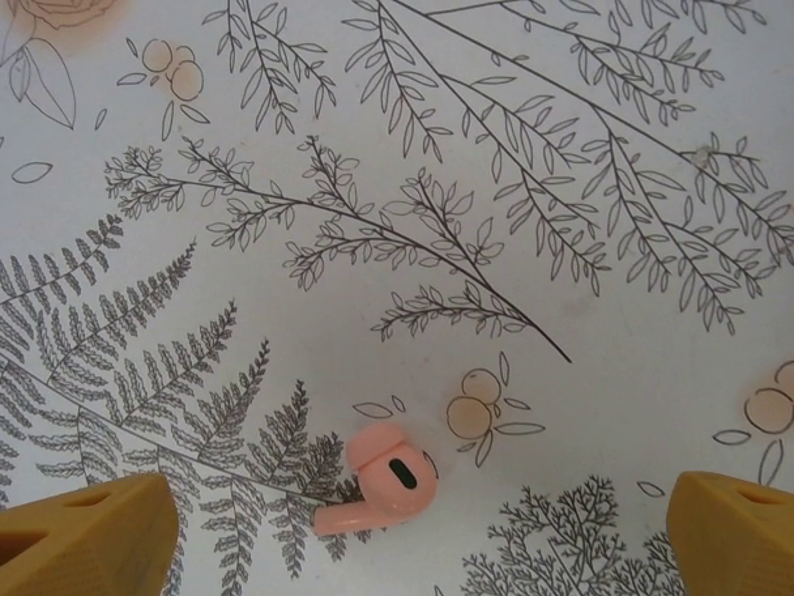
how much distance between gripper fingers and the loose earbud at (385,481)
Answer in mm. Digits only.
15

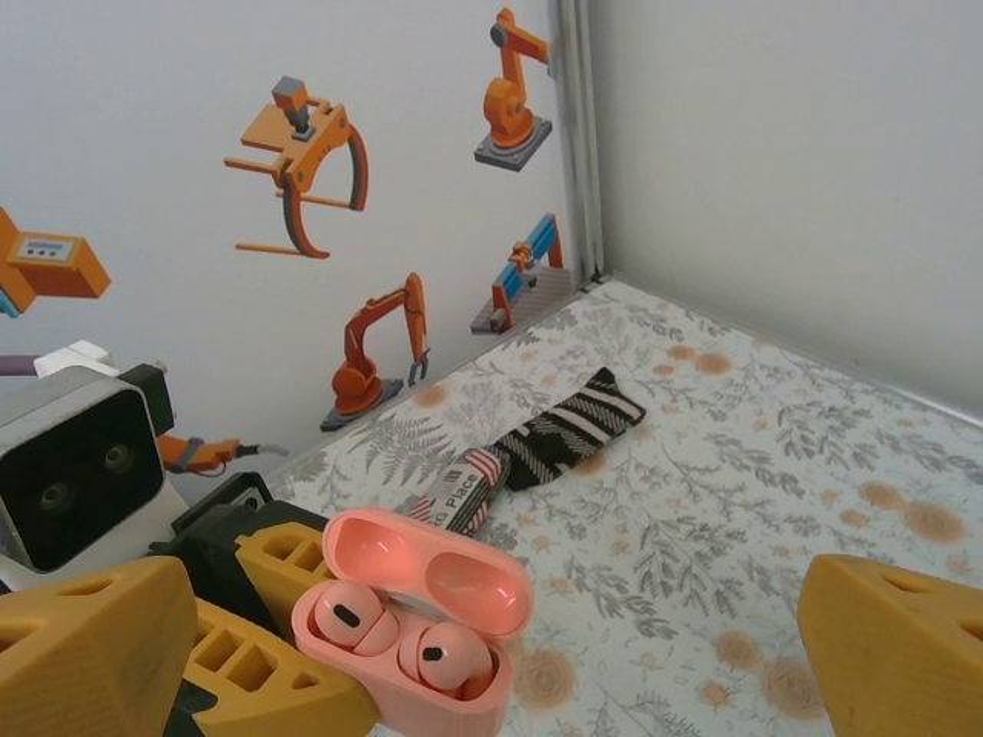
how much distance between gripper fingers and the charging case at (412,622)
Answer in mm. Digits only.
76

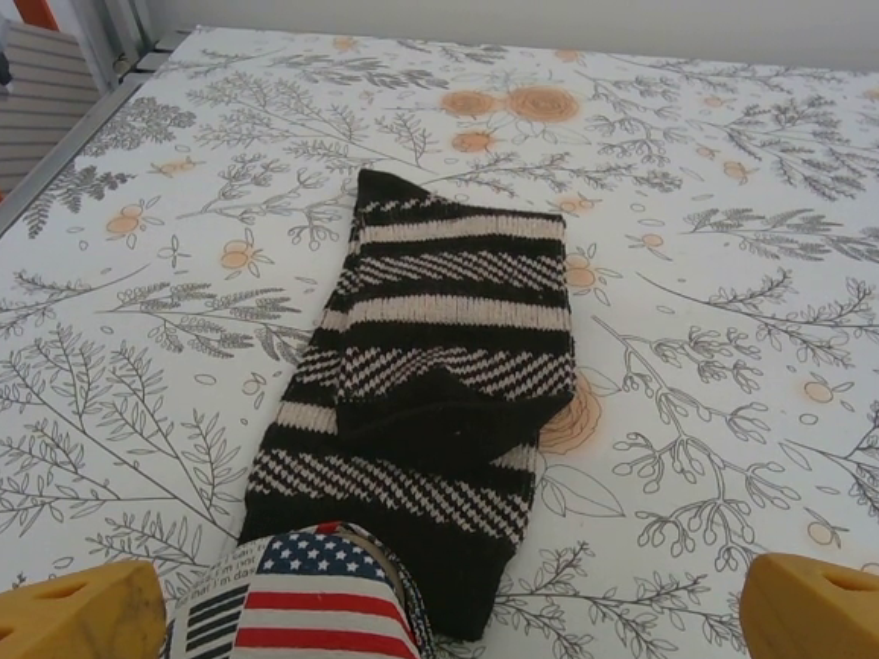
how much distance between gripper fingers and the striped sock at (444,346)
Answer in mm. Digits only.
115

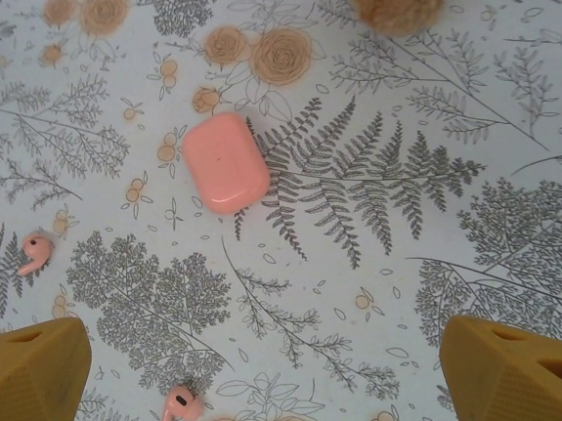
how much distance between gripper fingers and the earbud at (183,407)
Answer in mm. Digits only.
163

